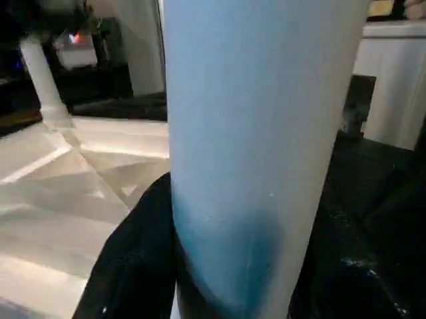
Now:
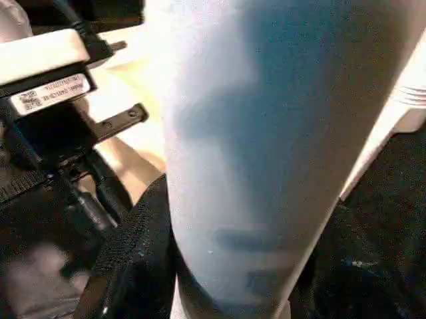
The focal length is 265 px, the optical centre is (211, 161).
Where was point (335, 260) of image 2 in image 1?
on the gripper
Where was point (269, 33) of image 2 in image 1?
out of view
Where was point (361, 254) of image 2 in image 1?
on the gripper
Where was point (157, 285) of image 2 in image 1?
on the gripper
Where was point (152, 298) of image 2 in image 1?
on the gripper
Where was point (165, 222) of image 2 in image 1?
on the gripper
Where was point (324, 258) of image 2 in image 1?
on the gripper
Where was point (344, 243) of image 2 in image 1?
on the gripper
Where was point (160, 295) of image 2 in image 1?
on the gripper
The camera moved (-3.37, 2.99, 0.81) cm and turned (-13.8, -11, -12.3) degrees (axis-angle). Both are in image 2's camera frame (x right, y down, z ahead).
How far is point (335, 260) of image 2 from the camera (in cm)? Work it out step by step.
In image 1: it moves with the camera, so can't triangulate
Estimated depth ≈ 6.3 cm
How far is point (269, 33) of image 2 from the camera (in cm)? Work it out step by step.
In image 1: out of view, so can't triangulate
Estimated depth ≈ 3.6 cm
